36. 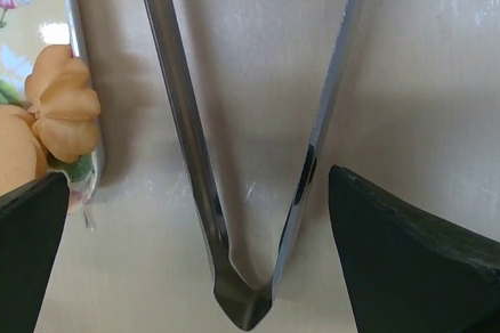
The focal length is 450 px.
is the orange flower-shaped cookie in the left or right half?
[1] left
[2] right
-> [1]
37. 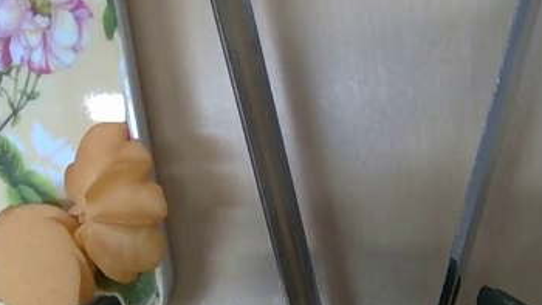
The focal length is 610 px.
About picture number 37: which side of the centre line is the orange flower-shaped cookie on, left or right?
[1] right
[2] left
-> [2]
